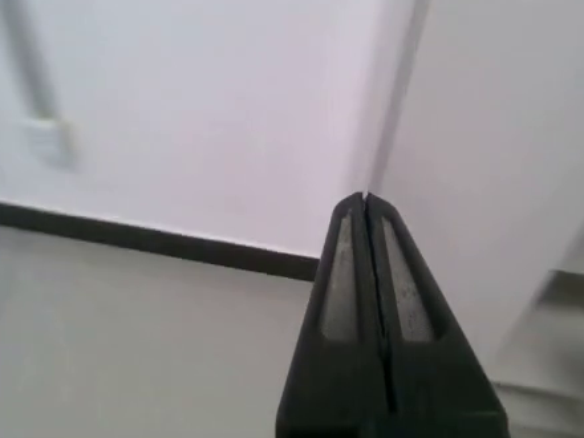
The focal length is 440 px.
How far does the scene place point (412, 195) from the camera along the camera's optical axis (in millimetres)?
485

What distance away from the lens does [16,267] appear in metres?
0.930

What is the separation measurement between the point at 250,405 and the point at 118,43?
64.4cm

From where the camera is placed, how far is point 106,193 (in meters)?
0.899

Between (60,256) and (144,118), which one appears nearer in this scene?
(144,118)

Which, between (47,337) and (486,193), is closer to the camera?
(486,193)

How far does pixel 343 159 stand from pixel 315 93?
0.403 feet

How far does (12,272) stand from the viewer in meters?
0.922

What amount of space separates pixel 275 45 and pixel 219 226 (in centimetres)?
39.0

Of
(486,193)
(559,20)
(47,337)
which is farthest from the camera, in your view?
(47,337)

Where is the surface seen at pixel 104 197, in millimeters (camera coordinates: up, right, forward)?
(44, -379, 905)

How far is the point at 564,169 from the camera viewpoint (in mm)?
439

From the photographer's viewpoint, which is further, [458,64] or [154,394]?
[154,394]

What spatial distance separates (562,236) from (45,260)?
0.959 m

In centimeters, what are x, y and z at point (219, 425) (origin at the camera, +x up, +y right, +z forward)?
(-35.3, -12.3, 73.8)

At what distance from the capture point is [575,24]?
357 millimetres

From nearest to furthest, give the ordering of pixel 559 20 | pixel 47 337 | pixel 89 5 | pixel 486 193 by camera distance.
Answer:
pixel 559 20 < pixel 486 193 < pixel 89 5 < pixel 47 337

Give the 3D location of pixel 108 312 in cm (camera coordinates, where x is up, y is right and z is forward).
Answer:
(-18.4, -35.9, 87.1)

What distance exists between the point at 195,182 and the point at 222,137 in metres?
0.119

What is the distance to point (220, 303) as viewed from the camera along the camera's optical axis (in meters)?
0.899

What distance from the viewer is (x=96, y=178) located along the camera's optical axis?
879 mm

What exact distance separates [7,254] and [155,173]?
0.388 metres

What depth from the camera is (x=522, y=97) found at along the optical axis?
401 millimetres
